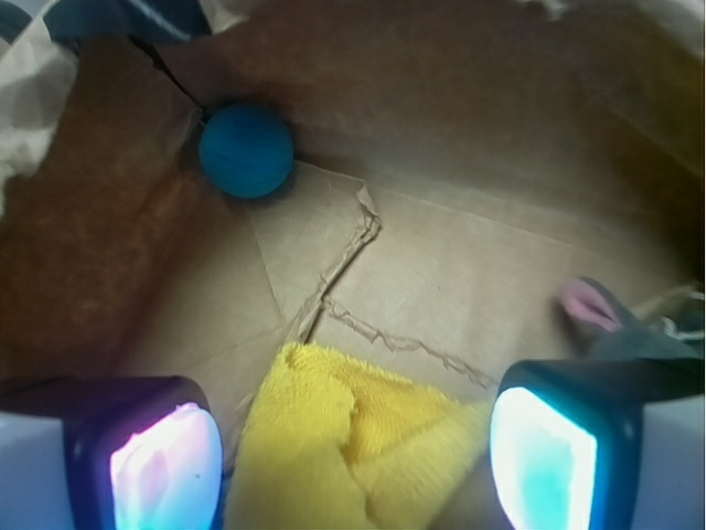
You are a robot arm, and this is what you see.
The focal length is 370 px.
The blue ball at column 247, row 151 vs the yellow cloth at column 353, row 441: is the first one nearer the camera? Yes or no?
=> no
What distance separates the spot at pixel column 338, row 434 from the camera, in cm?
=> 10.3 centimetres
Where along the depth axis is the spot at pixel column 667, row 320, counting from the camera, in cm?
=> 10.2 centimetres
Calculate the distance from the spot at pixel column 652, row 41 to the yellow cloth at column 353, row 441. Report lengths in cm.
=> 13.2 centimetres
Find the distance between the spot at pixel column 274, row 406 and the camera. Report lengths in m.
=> 0.115 metres
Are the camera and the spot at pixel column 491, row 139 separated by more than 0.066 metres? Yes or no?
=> yes
